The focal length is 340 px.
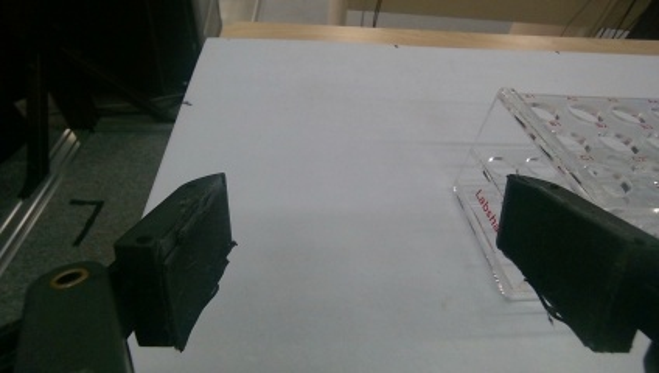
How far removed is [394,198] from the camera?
0.21 meters

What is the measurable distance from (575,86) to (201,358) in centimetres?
40.4

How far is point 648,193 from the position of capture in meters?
0.12

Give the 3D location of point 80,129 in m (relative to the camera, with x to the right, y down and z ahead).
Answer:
(-0.939, -0.212, 1.265)

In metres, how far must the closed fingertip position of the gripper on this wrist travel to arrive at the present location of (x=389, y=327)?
0.07

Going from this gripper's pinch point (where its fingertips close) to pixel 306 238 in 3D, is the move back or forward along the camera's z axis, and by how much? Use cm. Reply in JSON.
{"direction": "forward", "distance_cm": 6.9}

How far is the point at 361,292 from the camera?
0.531 feet

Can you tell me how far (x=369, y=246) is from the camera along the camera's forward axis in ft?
0.59

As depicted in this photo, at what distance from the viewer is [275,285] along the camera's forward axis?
0.527 ft

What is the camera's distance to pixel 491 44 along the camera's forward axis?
45.1 cm

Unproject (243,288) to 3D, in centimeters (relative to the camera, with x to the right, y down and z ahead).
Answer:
(-4.0, 4.8, 15.8)

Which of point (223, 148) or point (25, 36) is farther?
point (25, 36)

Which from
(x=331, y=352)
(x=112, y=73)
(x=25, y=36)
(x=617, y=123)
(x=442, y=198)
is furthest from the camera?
(x=112, y=73)

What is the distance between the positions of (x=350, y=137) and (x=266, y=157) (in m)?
0.06

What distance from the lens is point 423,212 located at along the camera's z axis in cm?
20.2

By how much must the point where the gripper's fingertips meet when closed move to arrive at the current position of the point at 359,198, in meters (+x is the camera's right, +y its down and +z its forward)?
(0.009, 0.001, 0.093)

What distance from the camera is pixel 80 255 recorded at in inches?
35.62

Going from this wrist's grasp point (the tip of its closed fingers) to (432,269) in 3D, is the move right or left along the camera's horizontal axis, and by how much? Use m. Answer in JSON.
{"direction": "right", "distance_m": 0.044}

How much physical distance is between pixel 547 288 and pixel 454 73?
296 mm

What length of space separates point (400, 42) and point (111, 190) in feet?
3.41

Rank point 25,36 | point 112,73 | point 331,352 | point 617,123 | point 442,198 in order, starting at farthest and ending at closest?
point 112,73, point 25,36, point 442,198, point 617,123, point 331,352

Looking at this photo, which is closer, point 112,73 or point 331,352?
point 331,352

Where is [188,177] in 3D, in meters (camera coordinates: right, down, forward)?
(-0.085, -0.005, 0.205)

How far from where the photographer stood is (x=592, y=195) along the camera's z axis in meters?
0.12

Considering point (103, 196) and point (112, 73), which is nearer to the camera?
point (103, 196)

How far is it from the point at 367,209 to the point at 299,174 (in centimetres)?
4.9

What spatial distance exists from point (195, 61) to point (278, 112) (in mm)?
1235
